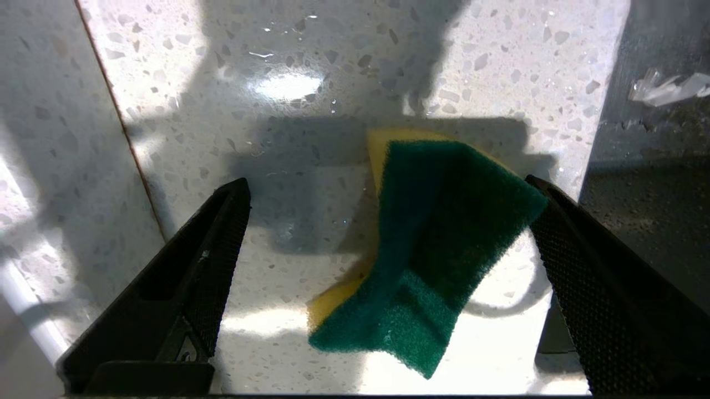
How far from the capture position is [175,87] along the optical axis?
0.086 m

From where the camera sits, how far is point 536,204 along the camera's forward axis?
0.088m

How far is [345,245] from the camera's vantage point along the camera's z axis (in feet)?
0.357

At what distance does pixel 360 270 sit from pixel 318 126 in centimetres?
4.8

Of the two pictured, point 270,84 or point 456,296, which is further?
point 456,296

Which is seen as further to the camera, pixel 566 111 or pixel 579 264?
pixel 566 111

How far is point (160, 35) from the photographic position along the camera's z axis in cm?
8.1

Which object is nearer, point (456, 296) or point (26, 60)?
point (26, 60)

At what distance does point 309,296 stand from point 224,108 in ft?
0.210

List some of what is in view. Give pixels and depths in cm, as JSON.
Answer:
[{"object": "green-and-yellow sponge", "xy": [432, 249], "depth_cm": 11.4}]

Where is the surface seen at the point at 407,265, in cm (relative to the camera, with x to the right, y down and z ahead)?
(1.6, 1.9, 11.1)

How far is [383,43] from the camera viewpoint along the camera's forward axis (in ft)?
0.271

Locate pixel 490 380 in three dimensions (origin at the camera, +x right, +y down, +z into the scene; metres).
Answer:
(0.067, 0.088, 0.178)

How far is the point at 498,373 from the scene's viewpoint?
17.7 cm

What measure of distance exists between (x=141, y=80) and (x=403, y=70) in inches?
2.45

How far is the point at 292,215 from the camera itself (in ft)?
0.339

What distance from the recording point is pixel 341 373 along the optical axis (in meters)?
0.167

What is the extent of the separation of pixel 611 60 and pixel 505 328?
0.121 metres
